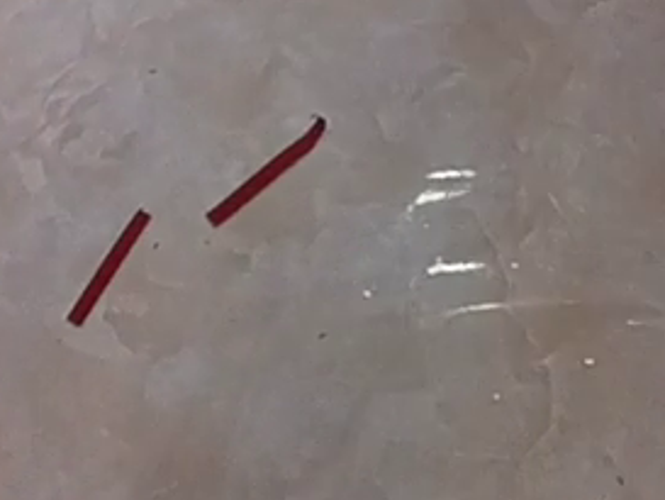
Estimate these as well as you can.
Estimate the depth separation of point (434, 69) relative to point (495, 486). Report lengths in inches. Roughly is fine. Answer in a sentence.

My estimate is 2 inches.

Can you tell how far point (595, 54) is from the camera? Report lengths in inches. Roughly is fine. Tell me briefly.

9 inches, roughly.

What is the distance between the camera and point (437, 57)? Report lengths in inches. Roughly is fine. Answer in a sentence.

That's 10 inches.

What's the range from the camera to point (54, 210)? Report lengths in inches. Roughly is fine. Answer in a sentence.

I'd say 9 inches.

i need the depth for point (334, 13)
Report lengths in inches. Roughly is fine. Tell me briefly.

Close to 10 inches.

